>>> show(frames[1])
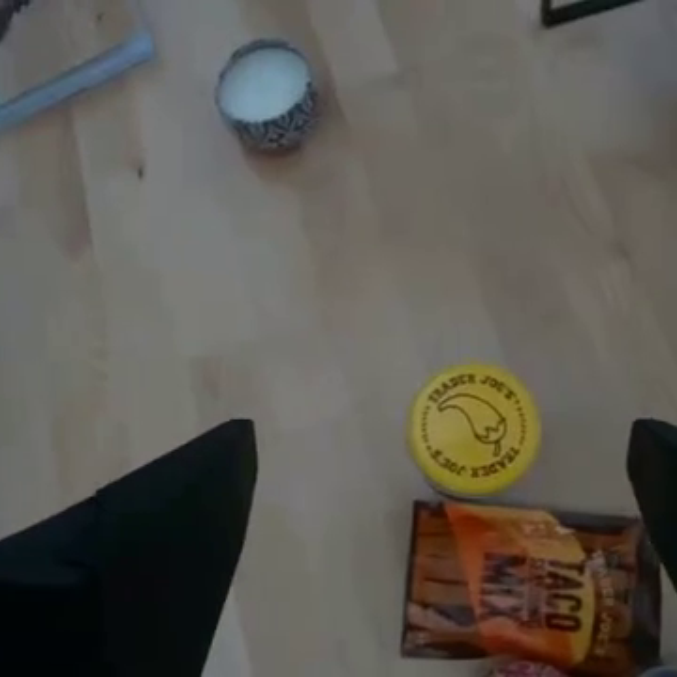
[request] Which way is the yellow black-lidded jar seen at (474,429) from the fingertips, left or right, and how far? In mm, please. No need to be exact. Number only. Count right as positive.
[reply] 21
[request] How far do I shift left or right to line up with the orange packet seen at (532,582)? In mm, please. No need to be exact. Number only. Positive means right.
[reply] 60
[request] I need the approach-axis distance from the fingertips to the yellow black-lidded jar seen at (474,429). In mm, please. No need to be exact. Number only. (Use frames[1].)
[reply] 99
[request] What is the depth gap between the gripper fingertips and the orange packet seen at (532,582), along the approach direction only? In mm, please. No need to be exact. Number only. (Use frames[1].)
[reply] 139
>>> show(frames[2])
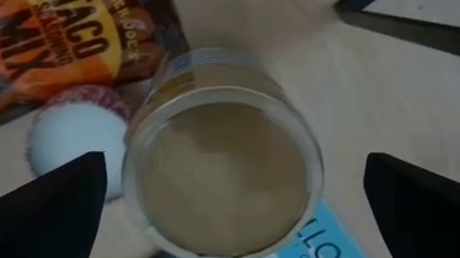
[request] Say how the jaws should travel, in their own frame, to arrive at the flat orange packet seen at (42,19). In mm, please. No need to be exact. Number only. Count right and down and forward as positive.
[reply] -89, -24, 104
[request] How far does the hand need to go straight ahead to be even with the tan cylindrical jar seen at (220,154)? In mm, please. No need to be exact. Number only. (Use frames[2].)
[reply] 5
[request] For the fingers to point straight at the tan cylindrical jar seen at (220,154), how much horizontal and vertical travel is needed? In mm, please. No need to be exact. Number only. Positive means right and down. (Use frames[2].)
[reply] -4, -1
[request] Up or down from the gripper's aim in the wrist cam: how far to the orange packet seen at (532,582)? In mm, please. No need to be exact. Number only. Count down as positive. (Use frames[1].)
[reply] 157
